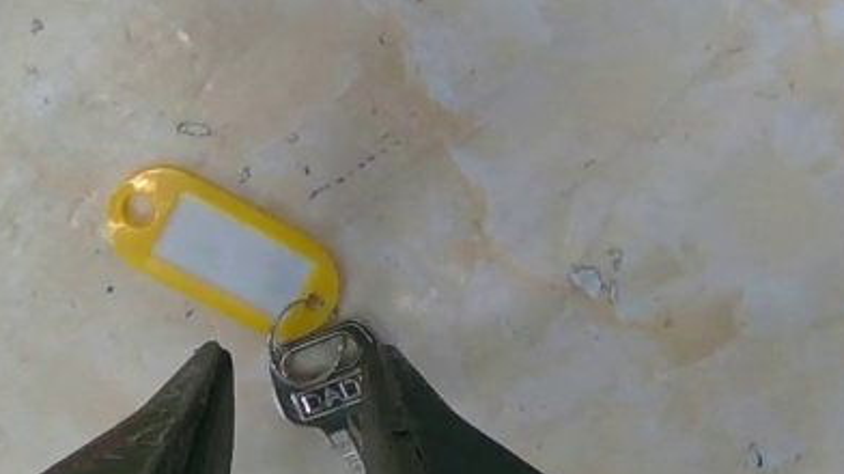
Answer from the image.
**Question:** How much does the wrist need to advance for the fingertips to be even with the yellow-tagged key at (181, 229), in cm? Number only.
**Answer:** 3

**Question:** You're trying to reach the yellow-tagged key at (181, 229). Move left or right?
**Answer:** left

